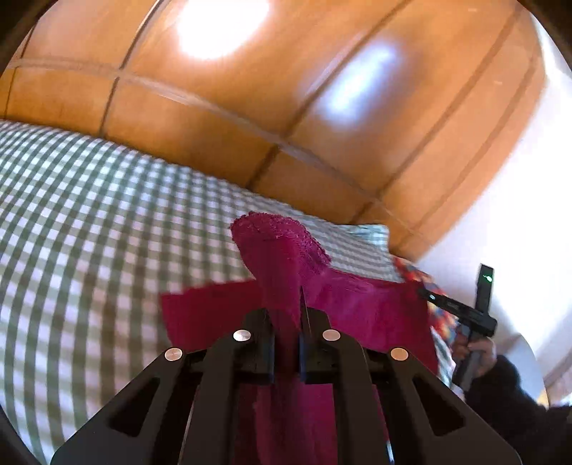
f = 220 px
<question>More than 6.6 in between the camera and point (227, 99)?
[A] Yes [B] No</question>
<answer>A</answer>
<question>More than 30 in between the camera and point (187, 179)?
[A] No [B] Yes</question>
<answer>A</answer>
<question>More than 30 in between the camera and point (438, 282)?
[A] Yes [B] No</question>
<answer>A</answer>
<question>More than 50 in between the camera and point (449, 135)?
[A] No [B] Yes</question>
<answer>A</answer>
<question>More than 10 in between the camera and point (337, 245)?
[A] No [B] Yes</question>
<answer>B</answer>
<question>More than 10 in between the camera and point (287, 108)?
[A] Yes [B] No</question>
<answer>A</answer>
